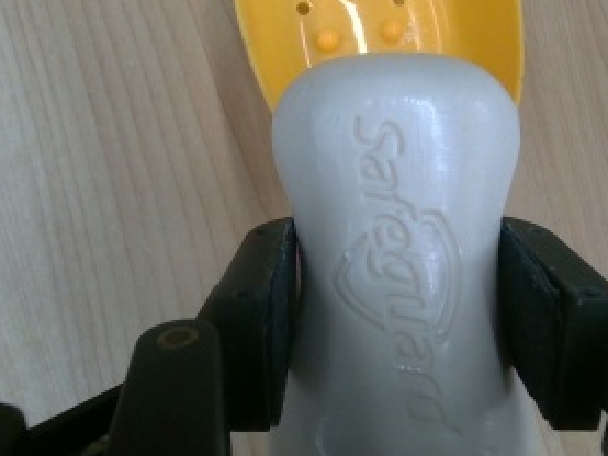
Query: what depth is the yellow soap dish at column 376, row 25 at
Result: 14.6 cm
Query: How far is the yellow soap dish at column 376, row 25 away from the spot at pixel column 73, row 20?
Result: 10.5 cm
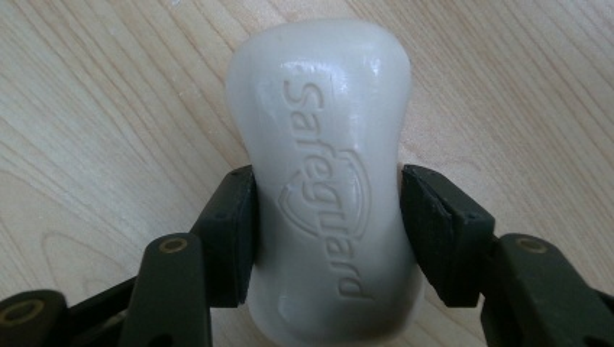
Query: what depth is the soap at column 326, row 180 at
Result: 6.9 cm
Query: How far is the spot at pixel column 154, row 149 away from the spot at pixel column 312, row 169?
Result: 6.5 cm
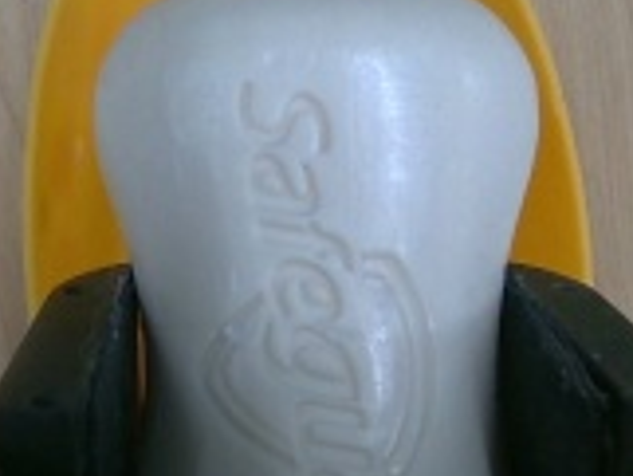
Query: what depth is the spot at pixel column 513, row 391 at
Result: 9.0 cm
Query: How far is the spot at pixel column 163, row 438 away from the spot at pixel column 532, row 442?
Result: 3.7 cm
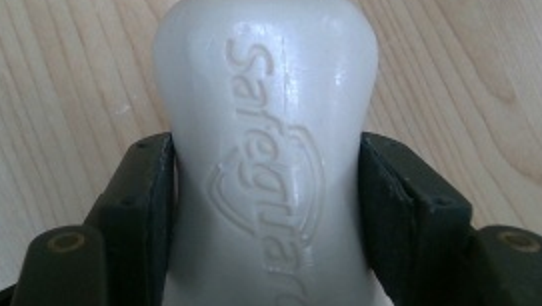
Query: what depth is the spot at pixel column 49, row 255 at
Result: 6.1 cm
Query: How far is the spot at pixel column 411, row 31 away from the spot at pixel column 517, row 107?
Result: 5.1 cm
